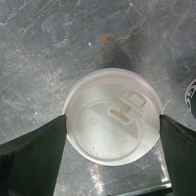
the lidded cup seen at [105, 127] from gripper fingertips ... 0.9 centimeters
